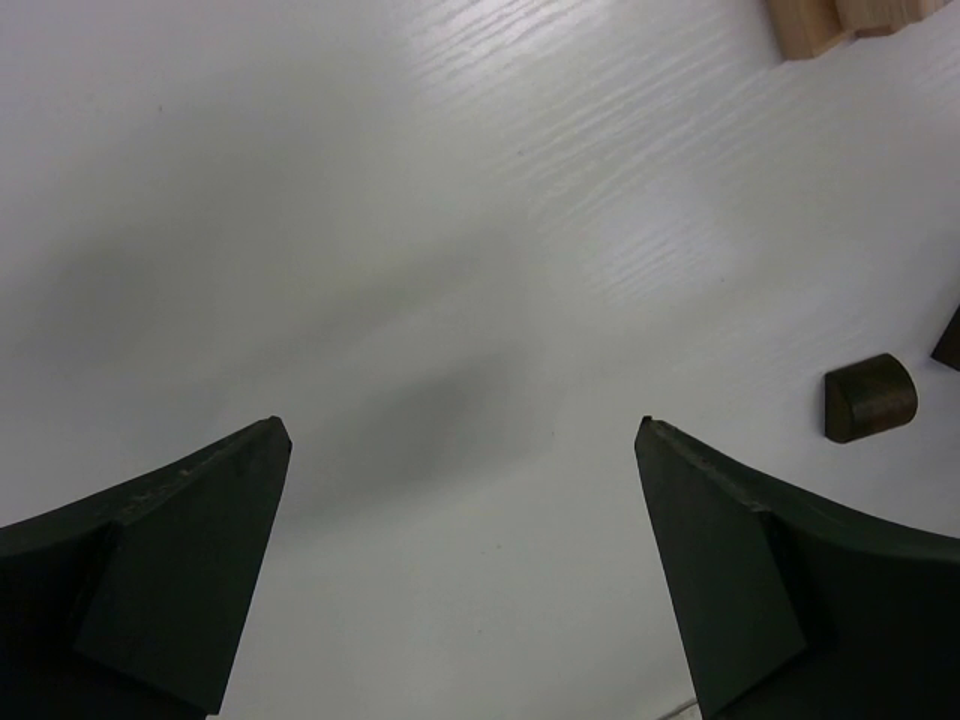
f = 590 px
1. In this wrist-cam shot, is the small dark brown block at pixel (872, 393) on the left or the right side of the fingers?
right
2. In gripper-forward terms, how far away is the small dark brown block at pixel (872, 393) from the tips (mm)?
62
